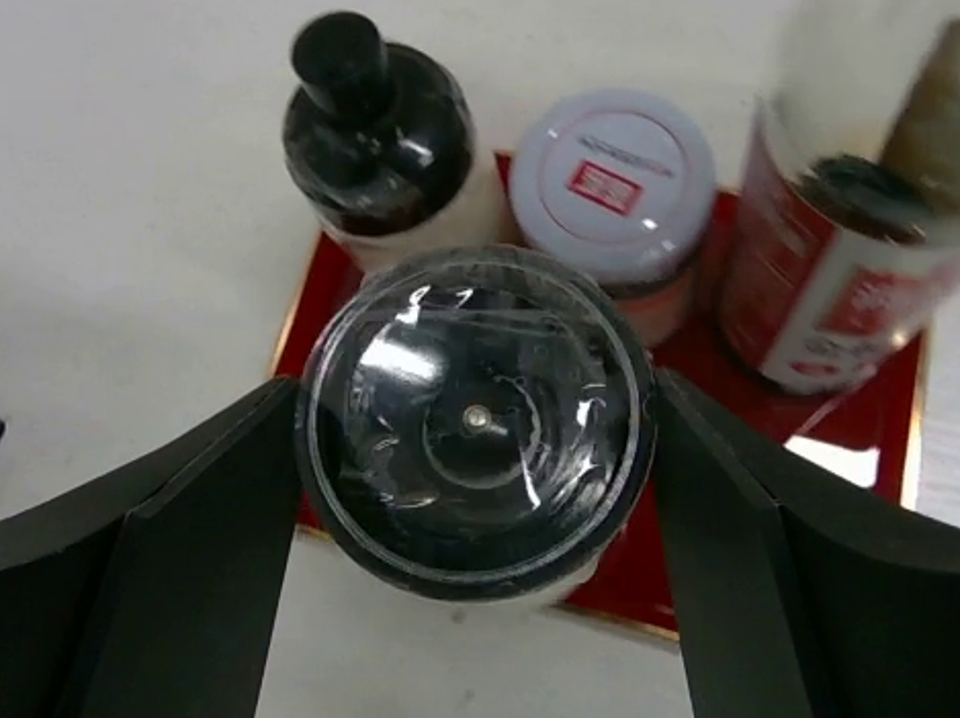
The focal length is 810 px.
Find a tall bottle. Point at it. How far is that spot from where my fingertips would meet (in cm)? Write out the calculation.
Where the fingertips would meet: at (476, 392), depth ~ 14.9 cm
Tall bottle: at (379, 138), depth ~ 23.3 cm
Ahead = object depth - fingertip depth = 23.3 - 14.9 = 8.4 cm
Right of the fingertips ~ -3.1 cm
Down from the fingertips ~ -6.3 cm
Straight-line distance = sqrt(ahead**2 + right**2 + down**2) = sqrt(8.4**2 + (-3.1)**2 + (-6.3)**2) = 10.9 cm
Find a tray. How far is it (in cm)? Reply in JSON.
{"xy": [864, 434], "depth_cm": 29.0}
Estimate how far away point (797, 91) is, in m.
0.160
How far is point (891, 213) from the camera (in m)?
0.162
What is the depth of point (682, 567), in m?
0.120
